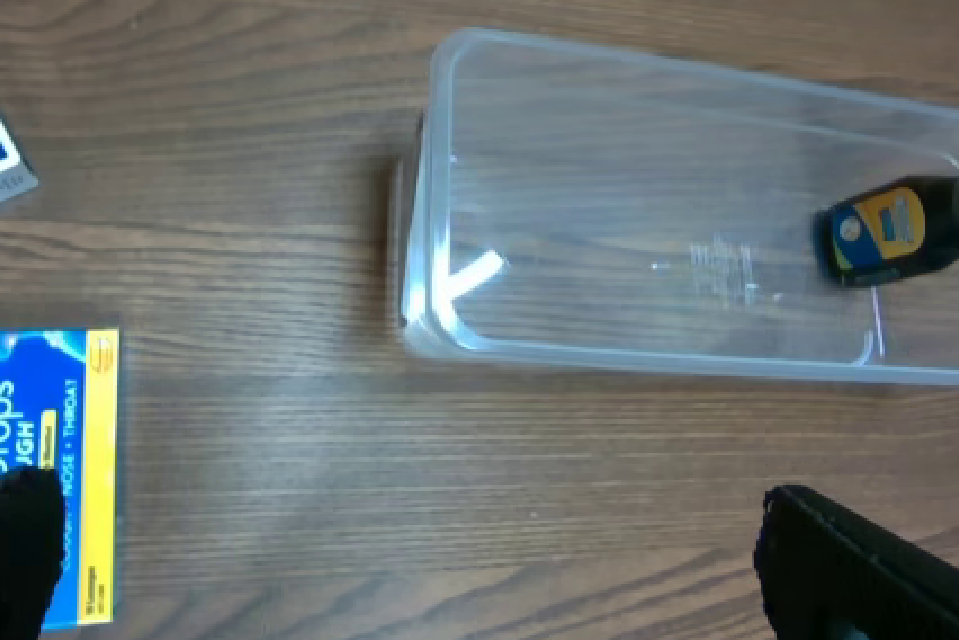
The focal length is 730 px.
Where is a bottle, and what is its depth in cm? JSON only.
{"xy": [908, 226], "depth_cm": 37.3}
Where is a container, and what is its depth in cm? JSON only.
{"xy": [617, 179], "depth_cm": 41.1}
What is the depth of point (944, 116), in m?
0.35
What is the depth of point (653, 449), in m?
0.38
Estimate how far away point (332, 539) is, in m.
0.33
